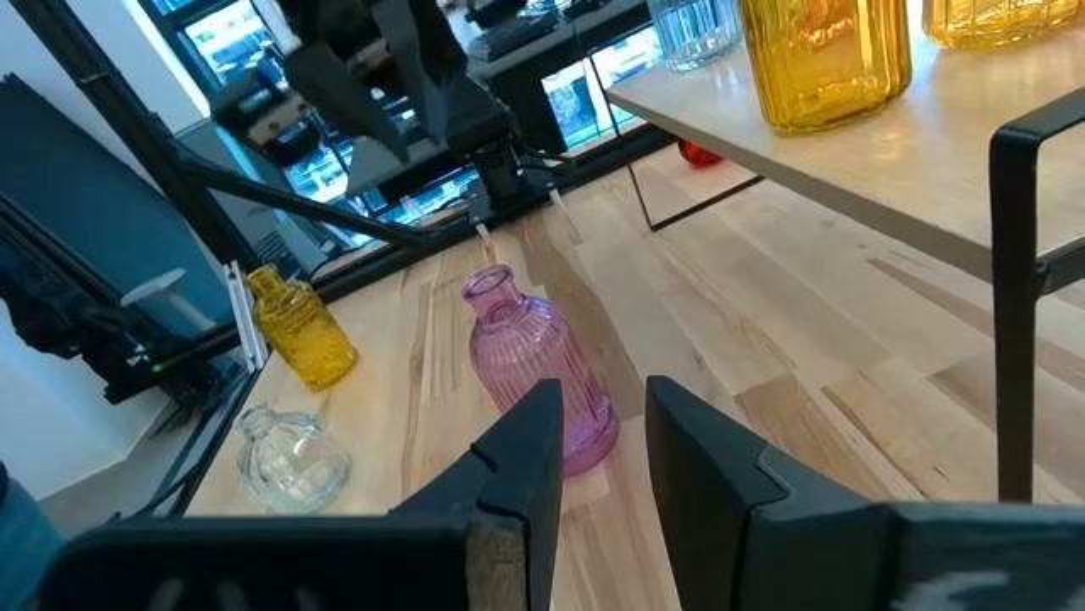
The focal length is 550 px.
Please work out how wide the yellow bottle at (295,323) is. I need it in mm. Looks like 62 mm.
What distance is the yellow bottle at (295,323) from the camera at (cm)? Around 53.4 cm.
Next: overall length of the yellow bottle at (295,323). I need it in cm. It's 13.0 cm long.
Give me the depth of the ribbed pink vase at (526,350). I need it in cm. Somewhere near 29.0 cm.
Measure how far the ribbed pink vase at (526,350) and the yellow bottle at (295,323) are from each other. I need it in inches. Somewhere around 13.4 in.
